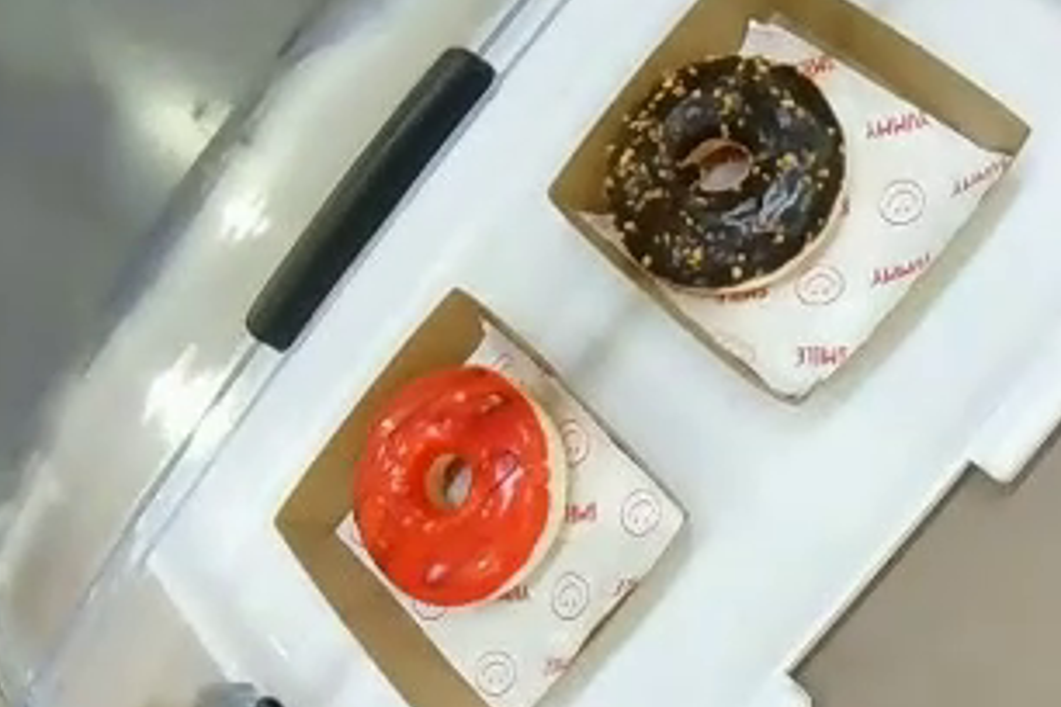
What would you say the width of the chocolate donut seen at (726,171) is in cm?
9.1
